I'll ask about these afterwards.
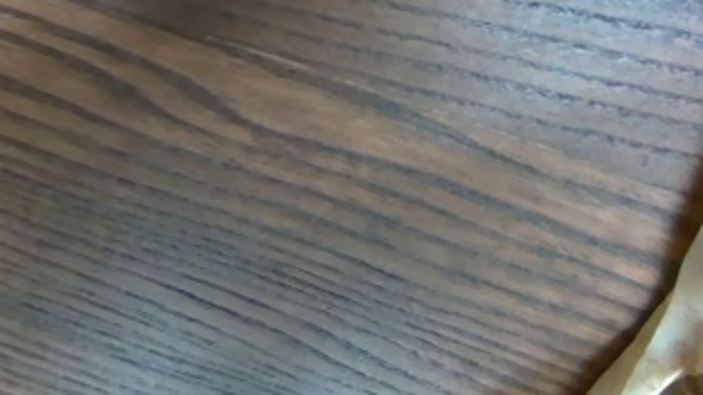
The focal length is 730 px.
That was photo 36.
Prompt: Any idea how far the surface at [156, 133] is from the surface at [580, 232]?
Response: ~93 millimeters

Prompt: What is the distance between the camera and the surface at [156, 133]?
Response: ~155 millimeters

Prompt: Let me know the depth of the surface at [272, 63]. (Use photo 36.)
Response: ~150 millimeters

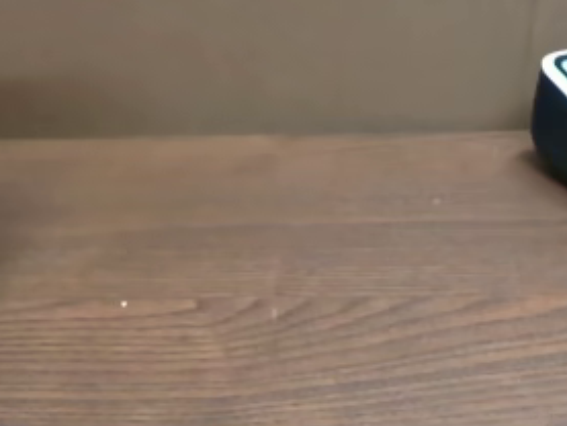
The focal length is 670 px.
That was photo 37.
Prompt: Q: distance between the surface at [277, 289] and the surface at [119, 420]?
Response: ~128 millimeters

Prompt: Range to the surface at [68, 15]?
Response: ~614 millimeters

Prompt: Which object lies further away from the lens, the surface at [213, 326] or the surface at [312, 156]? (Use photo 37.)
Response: the surface at [312, 156]

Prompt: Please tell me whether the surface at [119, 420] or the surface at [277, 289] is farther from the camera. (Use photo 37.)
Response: the surface at [277, 289]

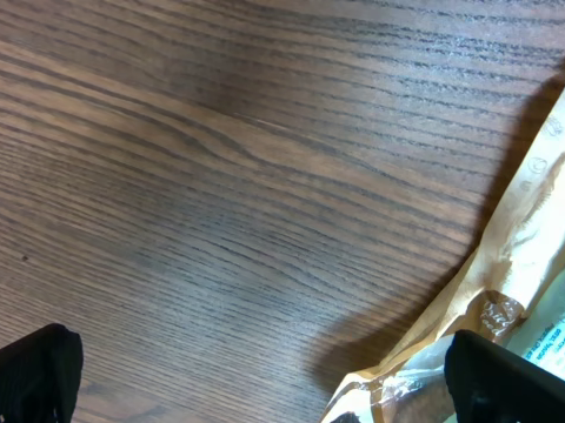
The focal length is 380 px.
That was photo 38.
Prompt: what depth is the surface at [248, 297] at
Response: ~177 millimeters

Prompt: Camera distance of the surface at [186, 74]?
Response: ~145 millimeters

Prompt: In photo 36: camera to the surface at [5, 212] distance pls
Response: ~160 millimeters

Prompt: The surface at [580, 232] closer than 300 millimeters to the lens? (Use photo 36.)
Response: yes

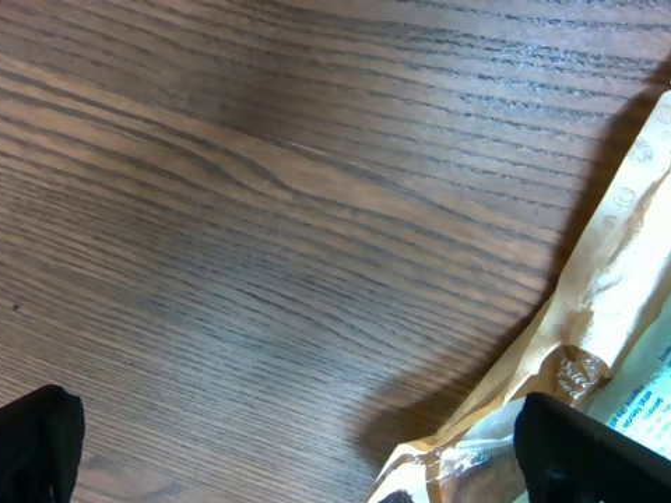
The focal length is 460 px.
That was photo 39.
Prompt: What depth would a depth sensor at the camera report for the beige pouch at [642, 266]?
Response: ~138 millimeters

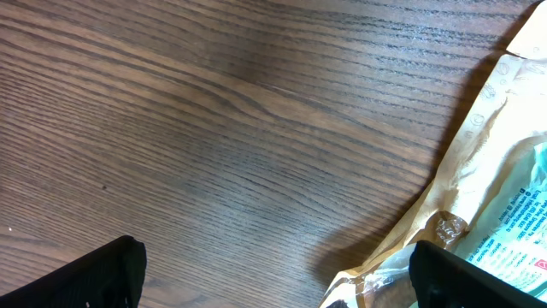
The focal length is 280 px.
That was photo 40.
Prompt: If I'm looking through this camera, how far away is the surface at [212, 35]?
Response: ~144 millimeters

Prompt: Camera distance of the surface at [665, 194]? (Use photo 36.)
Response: ~159 millimeters

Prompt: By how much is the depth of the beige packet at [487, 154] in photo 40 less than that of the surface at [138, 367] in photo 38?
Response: 68 millimeters

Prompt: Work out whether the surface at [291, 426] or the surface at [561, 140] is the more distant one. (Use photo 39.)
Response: the surface at [291, 426]

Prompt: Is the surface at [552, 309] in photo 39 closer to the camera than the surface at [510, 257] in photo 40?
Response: no

